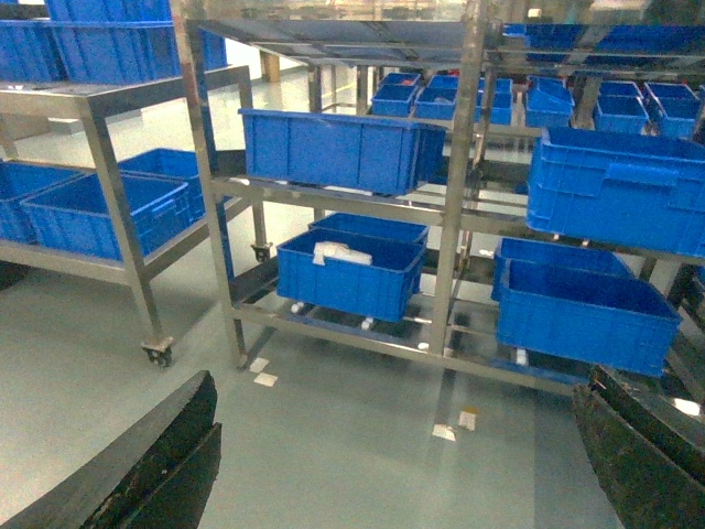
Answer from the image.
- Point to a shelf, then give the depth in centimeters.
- 457,222, 99.2cm
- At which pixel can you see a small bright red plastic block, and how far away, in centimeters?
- I can't see the small bright red plastic block here.
